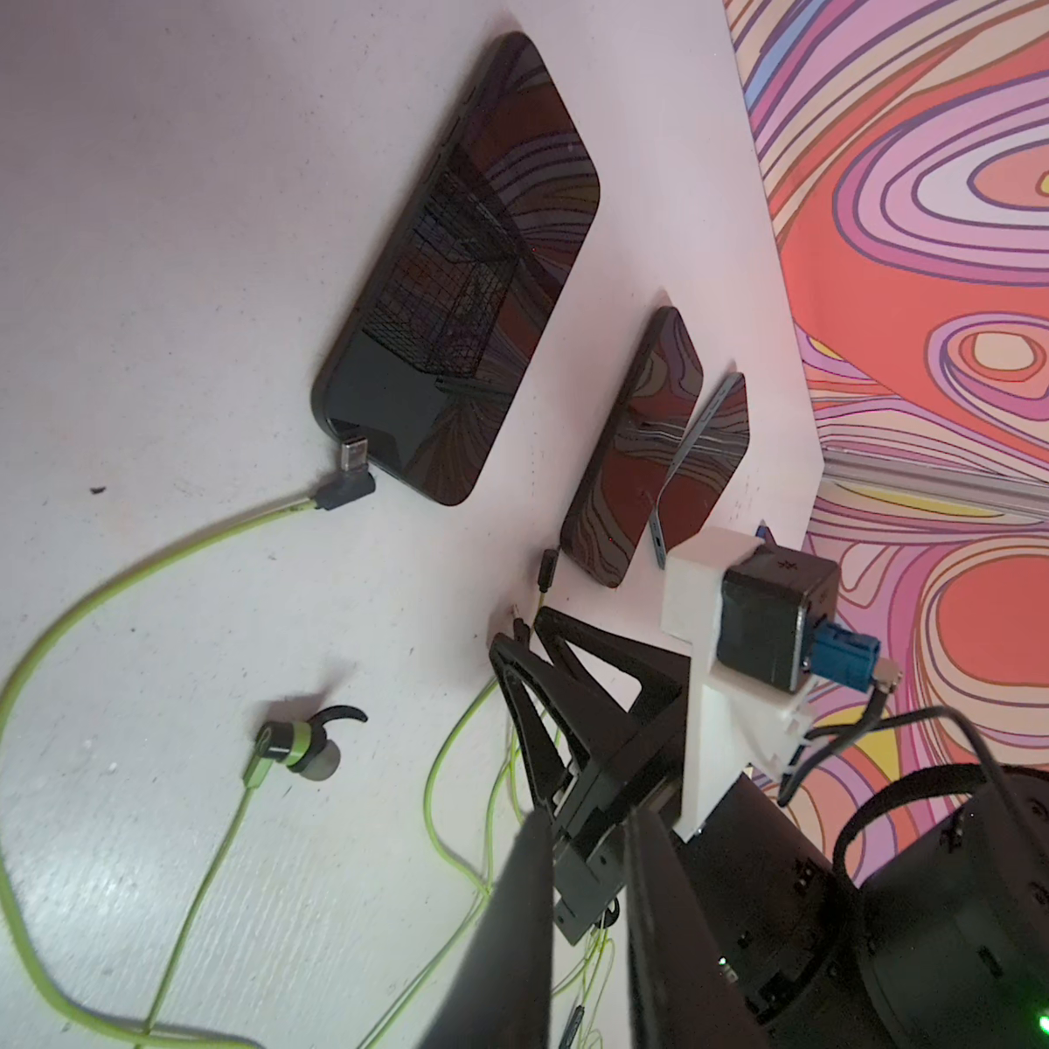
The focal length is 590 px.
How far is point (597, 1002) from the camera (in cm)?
47.5
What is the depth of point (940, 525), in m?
0.788
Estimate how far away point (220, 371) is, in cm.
15.1
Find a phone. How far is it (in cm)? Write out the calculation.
Pixel: (418, 384)
Opposite edges: (379, 465), (561, 100)
Apparent size = sqrt((561 - 379)^2 + (465 - 100)^2) = 408 px
True size: about 14.8 cm
Distance from the camera = focal length * true size / apparent size = 590 * 14.8 / 408 = 21.4 cm
